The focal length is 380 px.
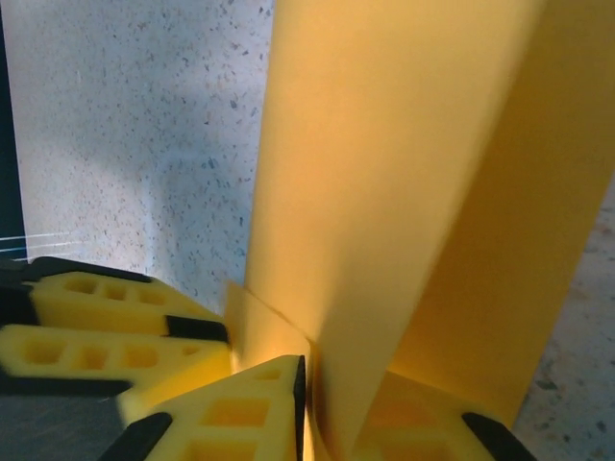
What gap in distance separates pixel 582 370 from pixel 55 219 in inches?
17.44

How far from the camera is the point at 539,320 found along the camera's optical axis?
2.80 inches

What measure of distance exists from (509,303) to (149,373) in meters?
0.089

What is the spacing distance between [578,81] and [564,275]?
0.109ft

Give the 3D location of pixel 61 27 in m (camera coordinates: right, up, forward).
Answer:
(-0.191, 0.160, 0.288)

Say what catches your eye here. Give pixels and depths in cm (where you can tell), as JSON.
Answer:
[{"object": "table", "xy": [144, 115], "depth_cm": 19.3}, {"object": "paper", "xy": [384, 192]}]

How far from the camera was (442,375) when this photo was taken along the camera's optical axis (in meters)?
0.086

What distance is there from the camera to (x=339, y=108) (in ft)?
0.313

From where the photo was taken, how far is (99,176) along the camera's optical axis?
0.851 ft

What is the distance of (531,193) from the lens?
0.069m

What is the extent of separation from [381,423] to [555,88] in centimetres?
6.4

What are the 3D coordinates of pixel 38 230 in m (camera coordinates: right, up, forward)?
(-0.333, 0.004, 0.459)

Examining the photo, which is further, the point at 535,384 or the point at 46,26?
the point at 46,26

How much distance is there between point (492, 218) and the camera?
0.074 meters

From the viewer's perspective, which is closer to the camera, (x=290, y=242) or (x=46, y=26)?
(x=290, y=242)

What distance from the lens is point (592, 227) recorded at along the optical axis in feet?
0.209

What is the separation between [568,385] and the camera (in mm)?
69

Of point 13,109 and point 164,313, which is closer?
point 164,313
